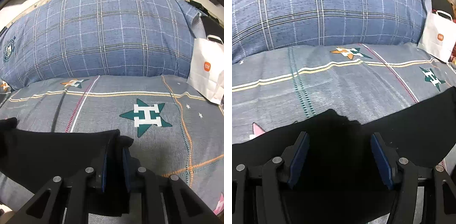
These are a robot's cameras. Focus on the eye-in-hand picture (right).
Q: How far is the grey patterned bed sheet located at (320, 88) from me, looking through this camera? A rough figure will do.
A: 221 millimetres
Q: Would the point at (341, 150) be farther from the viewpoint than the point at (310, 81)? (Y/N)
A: N
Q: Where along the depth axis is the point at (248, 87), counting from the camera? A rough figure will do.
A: 200 millimetres
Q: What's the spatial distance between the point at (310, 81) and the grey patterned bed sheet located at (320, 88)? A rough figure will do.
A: 26 millimetres
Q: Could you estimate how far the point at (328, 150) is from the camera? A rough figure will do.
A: 145 millimetres
